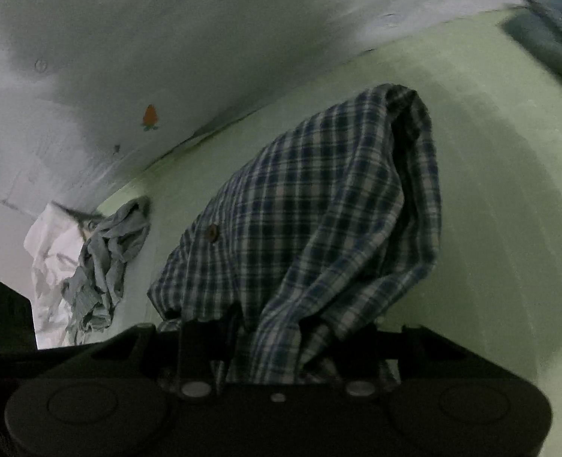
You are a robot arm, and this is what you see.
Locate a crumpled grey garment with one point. (102, 264)
